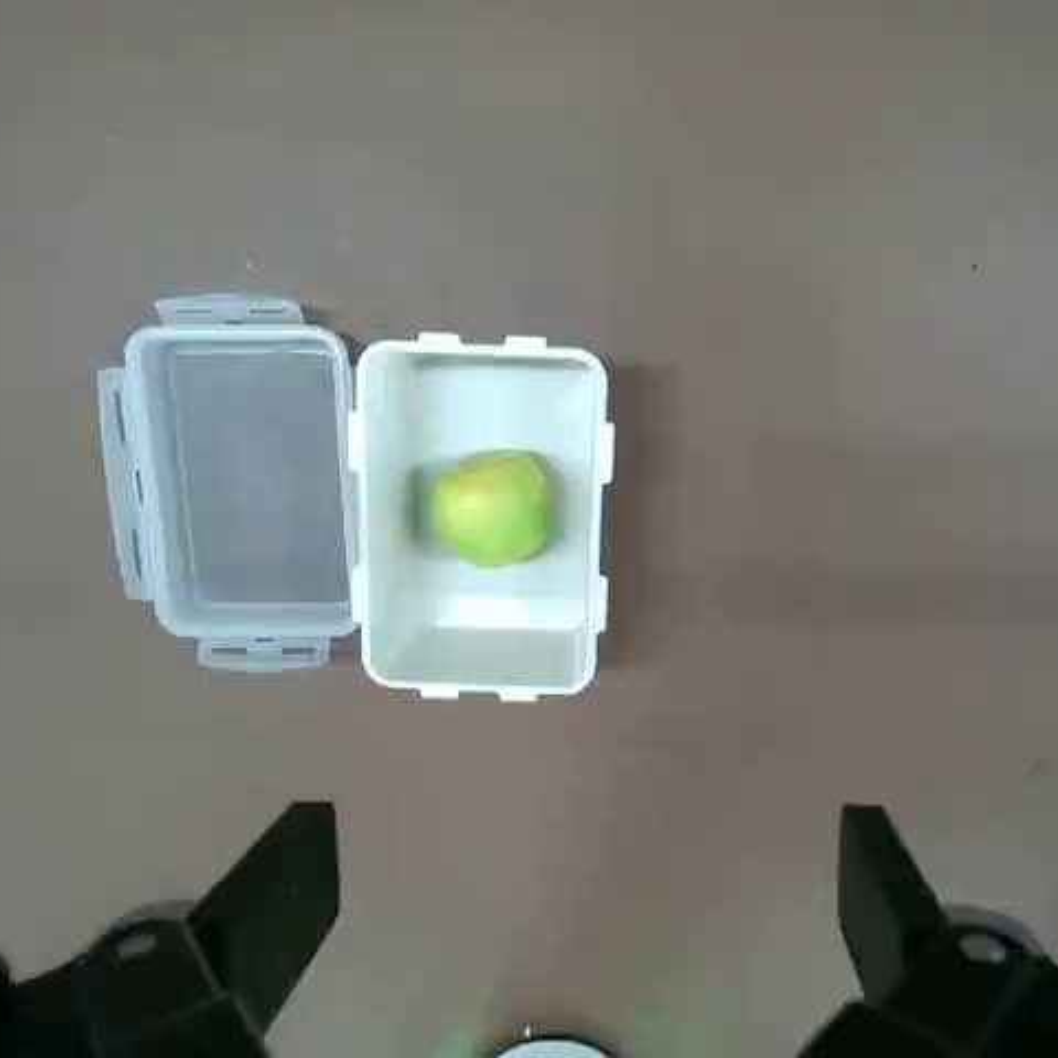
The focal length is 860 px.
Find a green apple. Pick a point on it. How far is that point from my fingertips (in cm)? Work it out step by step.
Where the fingertips would meet: at (593, 818), depth ≈ 15.6 cm
Green apple: at (490, 505), depth ≈ 52.6 cm
Forward = object depth - fingertip depth = 52.6 - 15.6 = 37.0 cm
Right of the fingertips ≈ -8.3 cm
Down from the fingertips ≈ -7.2 cm
Total distance = sqrt(forward^2 + right^2 + down^2) = sqrt(37.0^2 + (-8.3)^2 + (-7.2)^2) = 38.6 cm
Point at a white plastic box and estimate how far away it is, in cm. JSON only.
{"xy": [270, 523], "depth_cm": 62.8}
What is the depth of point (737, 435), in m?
0.621
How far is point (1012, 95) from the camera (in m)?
0.575
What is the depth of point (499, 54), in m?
0.563
